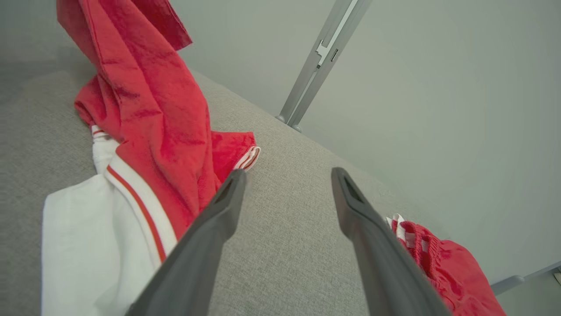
Is point [86, 215] set back farther from the camera than the pale wall at pixel [438, 110]? Return JSON.
=> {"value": false}
Is point [284, 156] set back farther from the camera than point [467, 50]? Return JSON.
=> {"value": false}
Is point [406, 211] set back farther from the camera than the metal post at pixel [320, 61]? Return JSON.
=> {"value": false}
Is point [514, 206] set back farther from the camera than point [129, 234]? Return JSON.
=> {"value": true}
Could you work out the distance between the pale wall at pixel [438, 110] and point [406, 211], in cm? Return JSON.
=> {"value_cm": 36.8}
